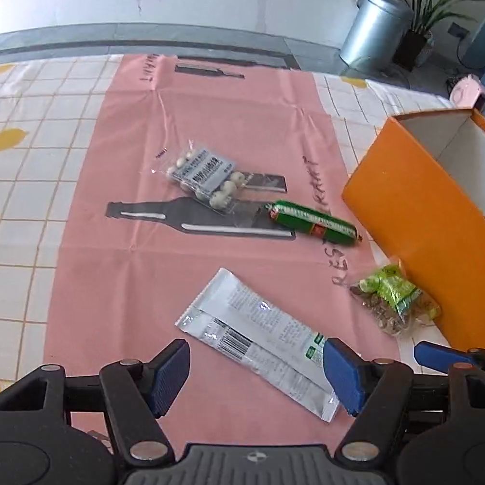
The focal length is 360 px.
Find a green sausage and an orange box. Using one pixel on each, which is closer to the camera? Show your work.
Green sausage: pixel (313, 221), depth ≈ 32.6 cm
Orange box: pixel (442, 232), depth ≈ 28.5 cm
Depths: 28.5 < 32.6
Closer: orange box
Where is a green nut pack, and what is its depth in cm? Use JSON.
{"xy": [392, 298], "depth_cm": 29.0}
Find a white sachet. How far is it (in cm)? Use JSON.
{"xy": [259, 338], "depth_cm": 26.5}
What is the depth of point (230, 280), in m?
0.289
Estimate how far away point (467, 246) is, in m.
0.267
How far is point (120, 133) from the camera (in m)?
0.354
